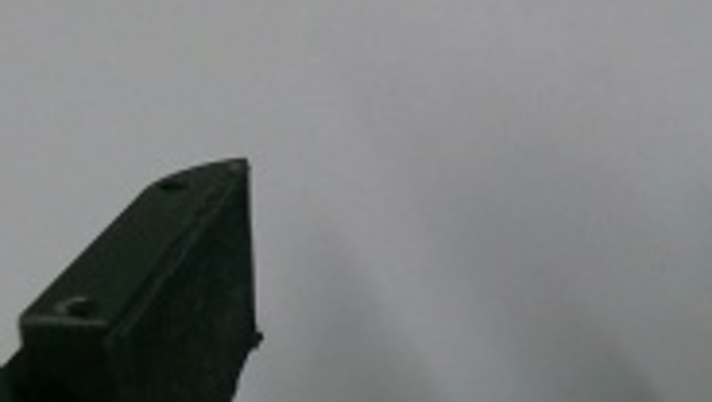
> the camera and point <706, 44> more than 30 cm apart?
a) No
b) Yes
a
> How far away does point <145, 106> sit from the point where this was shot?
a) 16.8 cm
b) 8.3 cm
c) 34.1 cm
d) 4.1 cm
a
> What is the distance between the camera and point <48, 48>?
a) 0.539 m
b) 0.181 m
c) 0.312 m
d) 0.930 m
b
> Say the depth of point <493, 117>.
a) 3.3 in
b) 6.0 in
b
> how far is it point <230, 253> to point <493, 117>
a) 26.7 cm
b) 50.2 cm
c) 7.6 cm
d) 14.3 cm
c
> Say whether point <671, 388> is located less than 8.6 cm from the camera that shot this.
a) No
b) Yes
a
